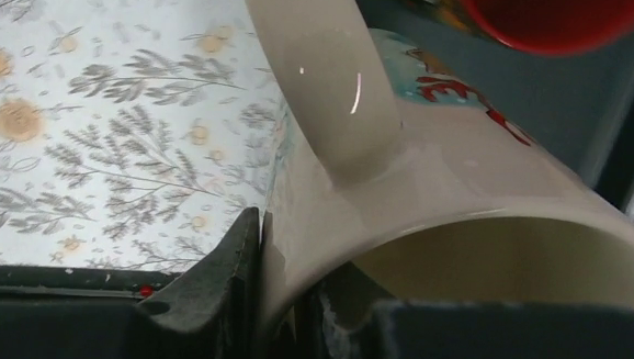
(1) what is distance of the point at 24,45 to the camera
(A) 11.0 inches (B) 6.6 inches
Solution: (A)
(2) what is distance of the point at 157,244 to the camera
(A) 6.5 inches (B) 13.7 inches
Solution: (B)
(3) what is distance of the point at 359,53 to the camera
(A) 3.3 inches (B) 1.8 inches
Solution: (A)
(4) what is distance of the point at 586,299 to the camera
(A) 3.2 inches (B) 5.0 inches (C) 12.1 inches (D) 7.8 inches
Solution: (B)
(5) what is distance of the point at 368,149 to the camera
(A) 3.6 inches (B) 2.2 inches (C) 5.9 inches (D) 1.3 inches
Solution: (A)
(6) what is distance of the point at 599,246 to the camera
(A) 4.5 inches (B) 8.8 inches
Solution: (A)
